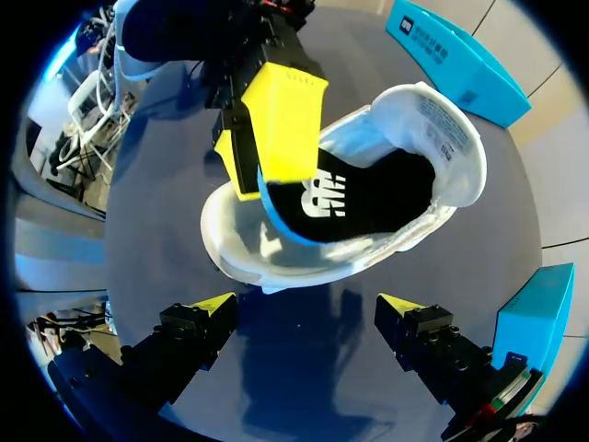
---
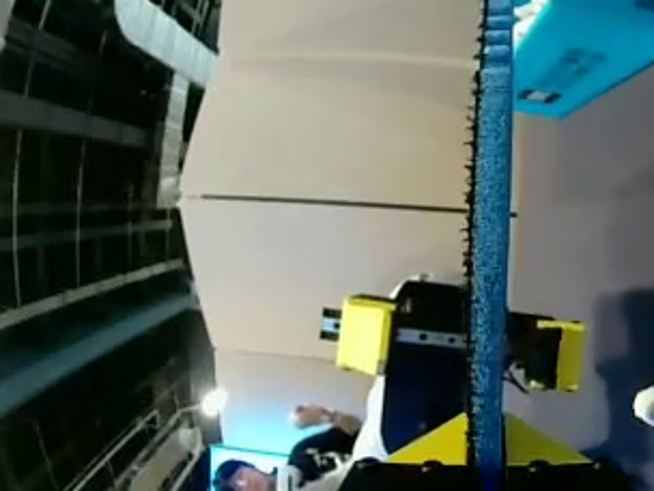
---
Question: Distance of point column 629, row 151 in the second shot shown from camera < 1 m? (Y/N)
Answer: Y

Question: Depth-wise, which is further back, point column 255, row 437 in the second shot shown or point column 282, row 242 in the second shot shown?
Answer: Point column 255, row 437 in the second shot shown

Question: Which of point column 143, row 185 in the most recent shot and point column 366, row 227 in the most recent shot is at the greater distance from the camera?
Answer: Point column 143, row 185 in the most recent shot

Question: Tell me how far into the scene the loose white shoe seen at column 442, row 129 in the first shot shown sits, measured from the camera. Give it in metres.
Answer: 0.068 m

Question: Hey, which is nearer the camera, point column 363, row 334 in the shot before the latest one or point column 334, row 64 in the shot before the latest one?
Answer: Point column 363, row 334 in the shot before the latest one

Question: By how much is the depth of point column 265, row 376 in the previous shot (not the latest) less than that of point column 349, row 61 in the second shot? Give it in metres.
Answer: 1.625 m

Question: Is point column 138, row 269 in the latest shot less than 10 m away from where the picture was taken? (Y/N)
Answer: Y

